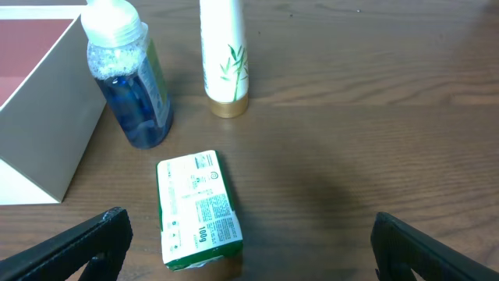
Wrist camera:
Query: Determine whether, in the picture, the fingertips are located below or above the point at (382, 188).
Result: The fingertips appear below the point at (382, 188) in the picture.
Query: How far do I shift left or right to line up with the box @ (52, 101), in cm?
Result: Probably 16.4 cm to the left.
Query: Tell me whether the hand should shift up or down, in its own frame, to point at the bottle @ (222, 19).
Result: The gripper should go up.
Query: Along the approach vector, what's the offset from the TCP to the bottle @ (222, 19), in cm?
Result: Roughly 16.5 cm.
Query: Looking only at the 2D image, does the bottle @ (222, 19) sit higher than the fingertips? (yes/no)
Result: Yes.
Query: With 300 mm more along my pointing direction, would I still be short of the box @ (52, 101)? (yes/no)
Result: no
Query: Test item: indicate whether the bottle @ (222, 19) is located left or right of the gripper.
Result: Hmm, left.
